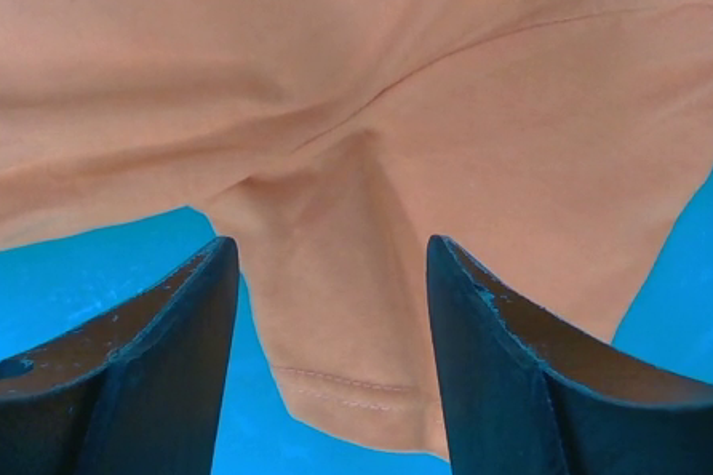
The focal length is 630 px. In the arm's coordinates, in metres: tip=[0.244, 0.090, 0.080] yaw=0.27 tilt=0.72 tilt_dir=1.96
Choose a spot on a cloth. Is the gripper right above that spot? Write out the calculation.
Cloth: pixel (358, 15)
Where the gripper would land: (352, 195)
Offset right in the image ≈ 0.002 m
Offset up in the image ≈ 0.059 m
Image right, in the arm's axes = (cos(yaw), sin(yaw)) = (cos(0.27), sin(0.27)) = (0.964, 0.267)
Image up, in the arm's axes = (-sin(yaw), cos(yaw)) = (-0.267, 0.964)
Move = offset right × image right + offset up × image up = 0.002 × (0.964, 0.267) + 0.059 × (-0.267, 0.964) = (-0.014, 0.057) m
Goal = tip + move = (0.244, 0.090) + (-0.014, 0.057) = (0.230, 0.147) m
Distance to move = √((-0.014)² + 0.057²) = 0.059 m
Lined up (within 0.02 m)? 0.059 ≥ 0.02, so no
